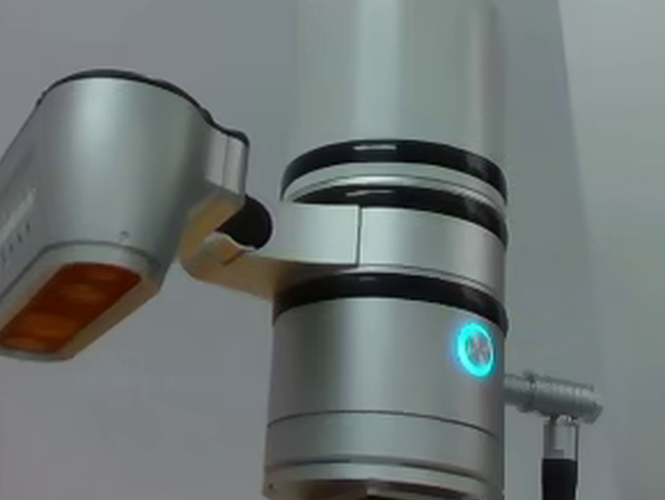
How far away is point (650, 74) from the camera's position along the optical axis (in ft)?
8.432

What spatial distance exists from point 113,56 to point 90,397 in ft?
0.744

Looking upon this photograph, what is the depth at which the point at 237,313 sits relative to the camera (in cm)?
89.4

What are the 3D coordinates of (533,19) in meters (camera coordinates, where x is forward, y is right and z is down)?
(0.859, 0.121, -0.140)

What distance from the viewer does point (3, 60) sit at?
923 millimetres

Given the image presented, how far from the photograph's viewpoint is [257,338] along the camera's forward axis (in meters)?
0.891

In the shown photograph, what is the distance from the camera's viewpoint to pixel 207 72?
897mm

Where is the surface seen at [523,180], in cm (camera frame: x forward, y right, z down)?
(86.0, 11.5, -4.3)

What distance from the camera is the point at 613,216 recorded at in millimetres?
2588

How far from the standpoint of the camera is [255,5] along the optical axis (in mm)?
890

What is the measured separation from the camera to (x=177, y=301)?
90.2 cm

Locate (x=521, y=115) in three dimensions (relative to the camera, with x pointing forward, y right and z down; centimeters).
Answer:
(86.0, 11.4, -8.2)

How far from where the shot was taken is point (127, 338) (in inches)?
35.71
